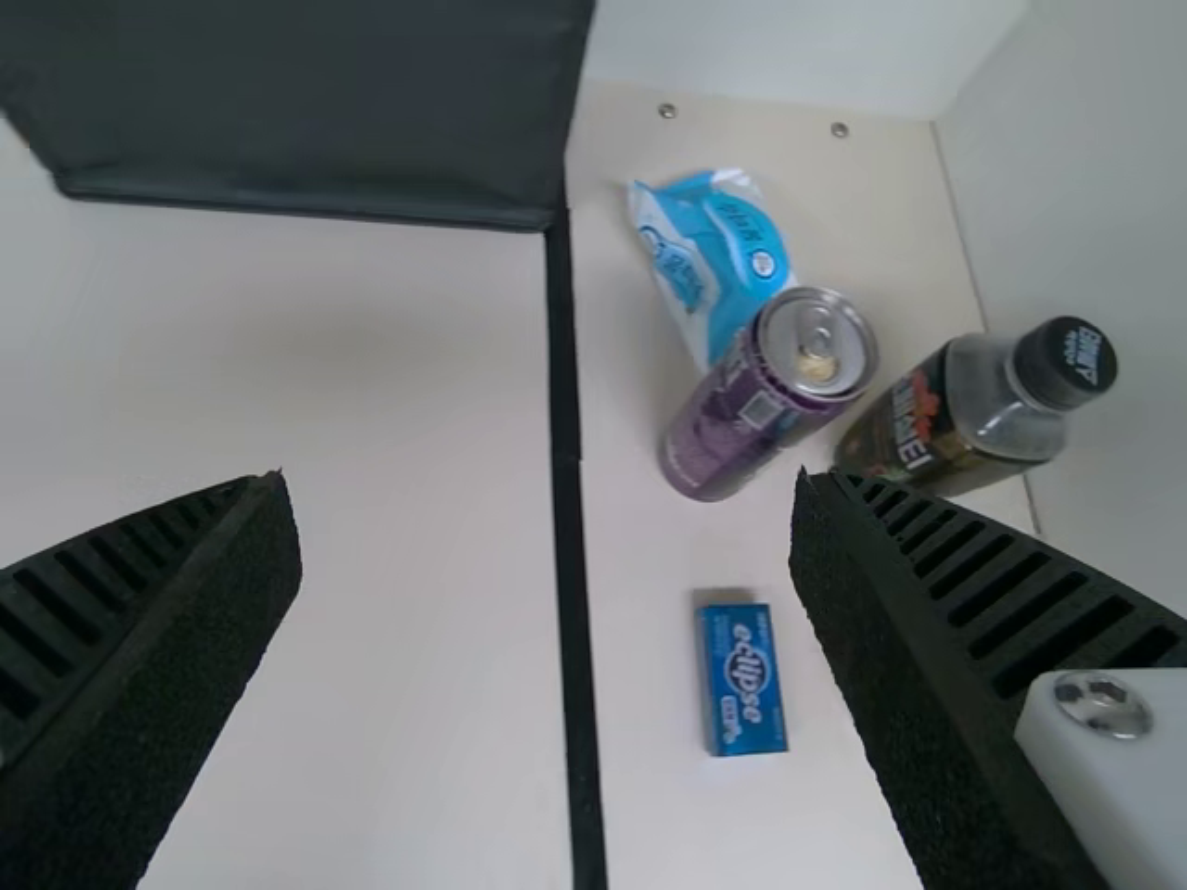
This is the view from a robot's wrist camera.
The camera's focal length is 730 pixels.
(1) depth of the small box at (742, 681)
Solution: 38.2 cm
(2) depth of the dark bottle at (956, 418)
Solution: 34.8 cm
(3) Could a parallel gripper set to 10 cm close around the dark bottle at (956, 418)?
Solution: Yep
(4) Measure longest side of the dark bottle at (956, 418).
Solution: 16.0 cm
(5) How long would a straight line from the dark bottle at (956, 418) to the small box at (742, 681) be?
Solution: 17.1 cm
